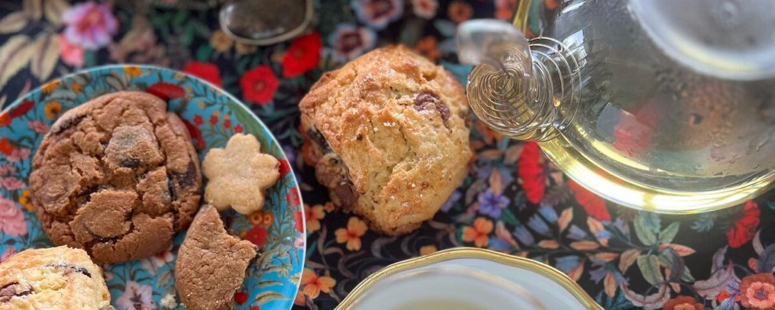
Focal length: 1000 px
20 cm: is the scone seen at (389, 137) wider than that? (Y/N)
N.
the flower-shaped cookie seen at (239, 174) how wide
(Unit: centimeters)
Roughly 3.1 cm.
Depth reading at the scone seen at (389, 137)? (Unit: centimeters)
Roughly 38.1 cm.
